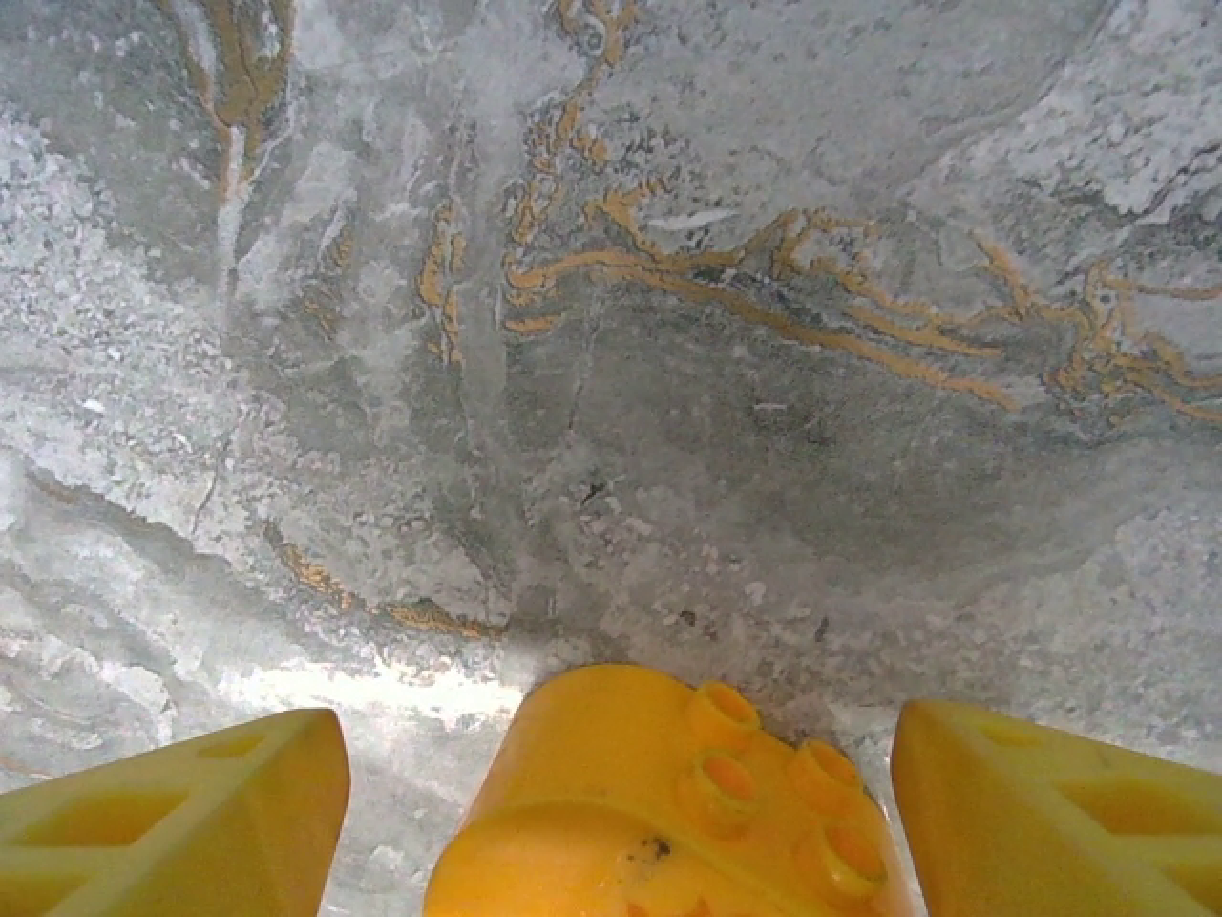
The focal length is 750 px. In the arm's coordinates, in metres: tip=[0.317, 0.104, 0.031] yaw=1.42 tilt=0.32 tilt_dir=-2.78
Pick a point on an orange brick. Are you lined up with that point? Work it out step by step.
Orange brick: at (650, 824)
Going straight down, the gripper lands at: (622, 741)
Offset right in the image ≈ 0.005 m
Offset up in the image ≈ -0.001 m
Image right, in the arm's axes = (cos(yaw), sin(yaw)) = (cos(1.42), sin(1.42)) = (0.150, 0.989)
Image up, in the arm's axes = (-sin(yaw), cos(yaw)) = (-0.989, 0.150)
Move = offset right * image right + offset up * image up = 0.005 * (0.150, 0.989) + (-0.001) * (-0.989, 0.150) = (0.002, 0.005) m
New position = tip + move = (0.317, 0.104) + (0.002, 0.005) = (0.319, 0.109) m
Distance to move = sqrt(0.002^2 + 0.005^2) = 0.005 m
Lined up (within 0.02 m)? 0.005 < 0.02, so yes
